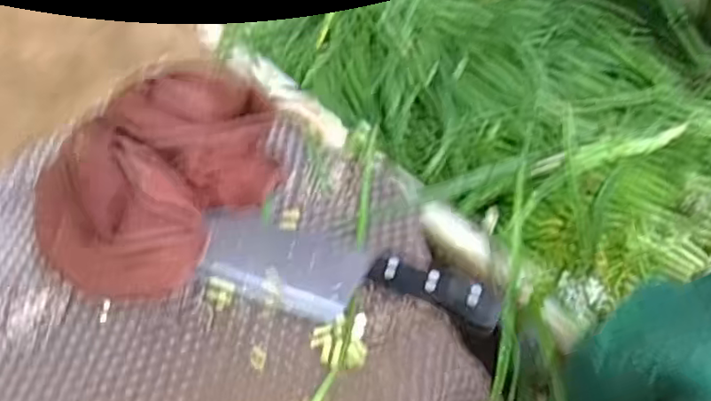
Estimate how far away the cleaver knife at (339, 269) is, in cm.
48.3
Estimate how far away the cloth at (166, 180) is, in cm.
54.1
